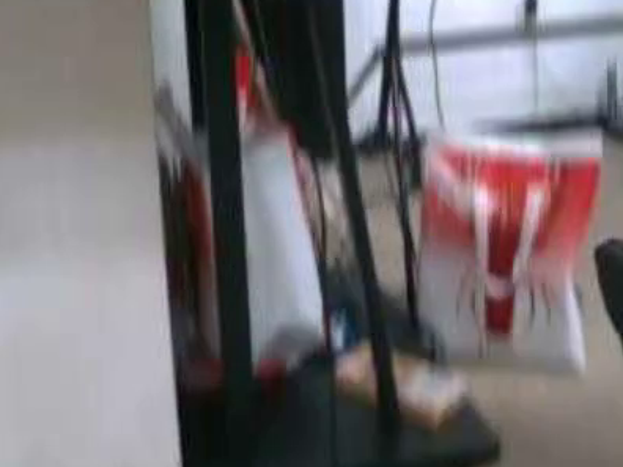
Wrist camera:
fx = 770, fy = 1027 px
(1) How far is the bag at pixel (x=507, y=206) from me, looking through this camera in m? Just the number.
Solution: 1.30
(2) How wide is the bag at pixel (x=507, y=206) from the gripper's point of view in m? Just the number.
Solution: 0.26
